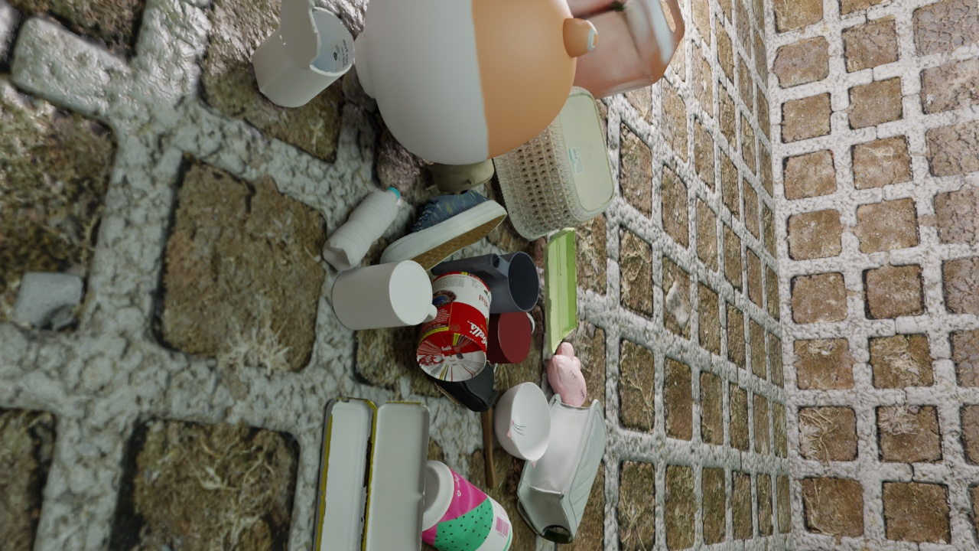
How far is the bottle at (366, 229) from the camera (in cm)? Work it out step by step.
Edge pixels: (397, 190), (330, 264)
Actual size ~ 12.0 cm
Apparent size = sqrt((397 - 330)**2 + (264 - 190)**2) = 100 px
Focal length ~ 700 px
Distance = focal length * actual size / apparent size = 700 * 12.0 / 100 = 84.0 cm
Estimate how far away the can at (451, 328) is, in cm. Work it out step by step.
Edge pixels: (458, 272), (449, 382)
Actual size ~ 14.2 cm
Apparent size = sqrt((458 - 449)**2 + (382 - 272)**2) = 110 px
Distance = focal length * actual size / apparent size = 700 * 14.2 / 110 = 90.4 cm
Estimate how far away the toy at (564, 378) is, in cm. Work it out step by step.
Edge pixels: (562, 342), (579, 407)
Actual size ~ 11.5 cm
Apparent size = sqrt((579 - 562)**2 + (407 - 342)**2) = 67 px
Distance = focal length * actual size / apparent size = 700 * 11.5 / 67 = 120.1 cm
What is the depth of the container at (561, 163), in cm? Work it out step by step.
Edge pixels: (572, 88), (609, 204)
Actual size ~ 19.8 cm
Apparent size = sqrt((609 - 572)**2 + (204 - 88)**2) = 122 px
Distance = focal length * actual size / apparent size = 700 * 19.8 / 122 = 113.6 cm
